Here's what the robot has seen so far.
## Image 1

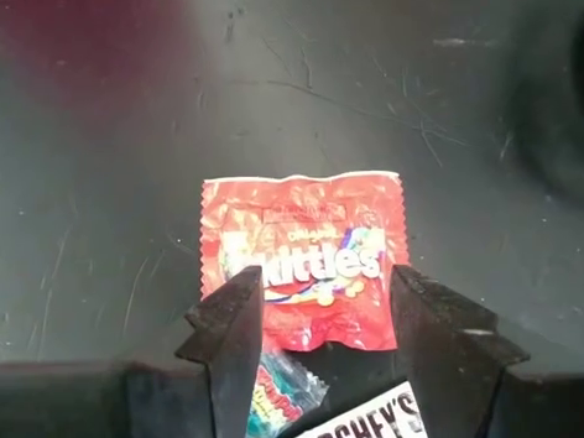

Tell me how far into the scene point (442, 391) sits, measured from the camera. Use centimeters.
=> 7.8 cm
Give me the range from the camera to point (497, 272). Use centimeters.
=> 16.5 cm
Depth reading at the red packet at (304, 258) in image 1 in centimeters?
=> 15.7 cm
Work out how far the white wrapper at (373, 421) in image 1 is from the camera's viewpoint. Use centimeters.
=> 15.6 cm
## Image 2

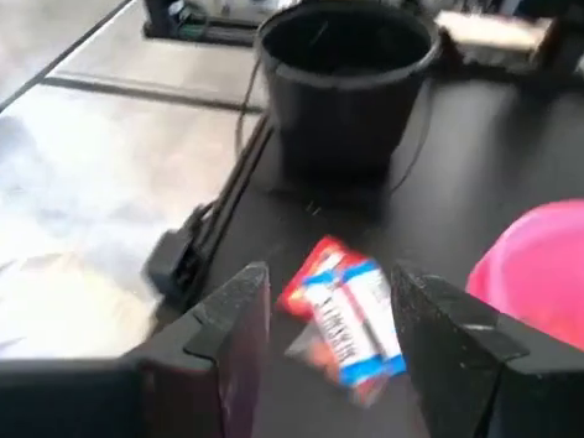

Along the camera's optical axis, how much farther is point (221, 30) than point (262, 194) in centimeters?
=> 21.5 cm
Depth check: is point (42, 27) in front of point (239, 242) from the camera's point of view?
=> nope
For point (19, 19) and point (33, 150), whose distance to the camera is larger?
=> point (19, 19)
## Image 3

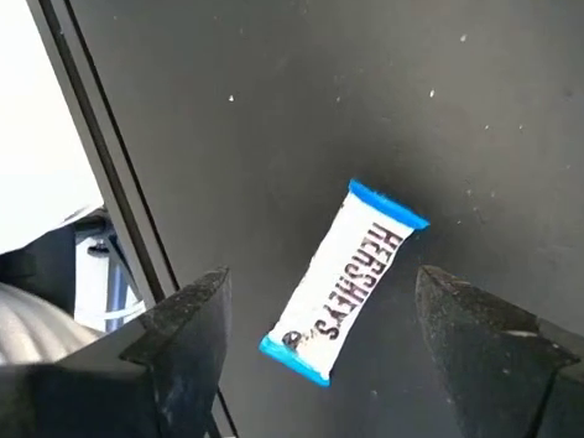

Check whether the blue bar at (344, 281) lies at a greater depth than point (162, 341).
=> yep
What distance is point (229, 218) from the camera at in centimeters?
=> 18.1 cm
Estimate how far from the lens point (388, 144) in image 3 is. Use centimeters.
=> 16.2 cm
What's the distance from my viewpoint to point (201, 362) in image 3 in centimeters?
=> 7.5 cm
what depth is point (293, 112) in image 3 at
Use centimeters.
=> 17.0 cm
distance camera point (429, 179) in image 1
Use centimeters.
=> 17.1 cm
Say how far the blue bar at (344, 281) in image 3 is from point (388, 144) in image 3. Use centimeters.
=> 5.8 cm
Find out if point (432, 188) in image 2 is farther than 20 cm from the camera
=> yep
